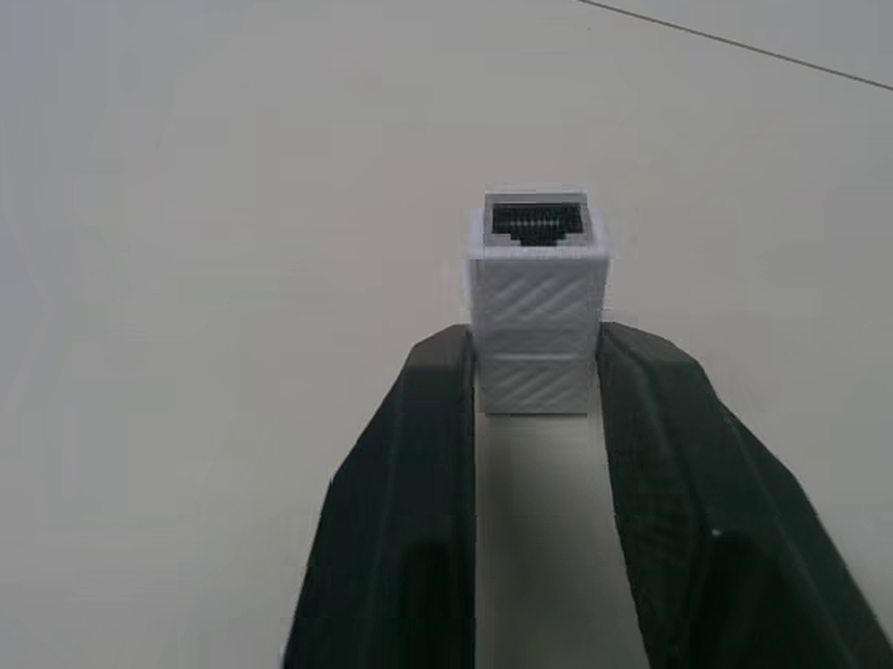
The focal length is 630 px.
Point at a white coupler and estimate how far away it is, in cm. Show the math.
Pixel: (532, 276)
Edges: (471, 301), (604, 301)
Span in the image = 604 - 471 = 133 px
True span ~ 1.9 cm
Distance = focal length * true span / span in the image = 630 * 1.9 / 133 = 9.0 cm
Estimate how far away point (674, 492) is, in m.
0.062
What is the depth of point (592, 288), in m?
0.089
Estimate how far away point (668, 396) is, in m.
0.070
